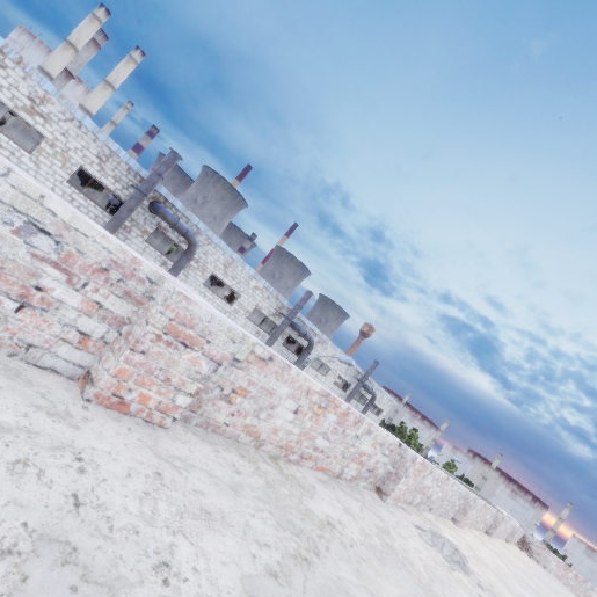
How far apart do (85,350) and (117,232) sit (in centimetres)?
2034

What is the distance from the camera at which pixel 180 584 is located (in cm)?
136

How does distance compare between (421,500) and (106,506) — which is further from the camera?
(421,500)

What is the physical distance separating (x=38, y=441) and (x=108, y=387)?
57cm

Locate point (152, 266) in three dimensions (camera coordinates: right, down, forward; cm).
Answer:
(-90, -19, 233)

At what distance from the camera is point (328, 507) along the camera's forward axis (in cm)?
329

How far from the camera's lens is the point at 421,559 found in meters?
3.84

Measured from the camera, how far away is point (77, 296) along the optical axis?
2.04m

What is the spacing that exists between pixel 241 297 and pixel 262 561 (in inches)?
979

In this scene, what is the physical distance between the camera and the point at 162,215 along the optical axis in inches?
798

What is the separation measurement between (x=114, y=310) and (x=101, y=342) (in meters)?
0.21

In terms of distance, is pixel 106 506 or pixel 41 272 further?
pixel 41 272

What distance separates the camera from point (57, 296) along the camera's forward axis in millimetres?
1986

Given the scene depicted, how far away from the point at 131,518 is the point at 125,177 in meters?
21.1

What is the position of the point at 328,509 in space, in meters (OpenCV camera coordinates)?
(0.28, 1.90, 3.23)

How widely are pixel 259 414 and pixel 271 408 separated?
5.1 inches

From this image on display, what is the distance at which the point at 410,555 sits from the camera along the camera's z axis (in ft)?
12.1

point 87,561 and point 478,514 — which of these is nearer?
point 87,561

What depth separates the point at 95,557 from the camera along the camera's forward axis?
123cm

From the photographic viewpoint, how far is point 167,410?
7.86ft

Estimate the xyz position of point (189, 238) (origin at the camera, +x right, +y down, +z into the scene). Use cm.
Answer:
(-611, -333, 2138)

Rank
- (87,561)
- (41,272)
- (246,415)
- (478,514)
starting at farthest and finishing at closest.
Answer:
1. (478,514)
2. (246,415)
3. (41,272)
4. (87,561)

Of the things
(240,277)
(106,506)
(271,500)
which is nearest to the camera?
(106,506)
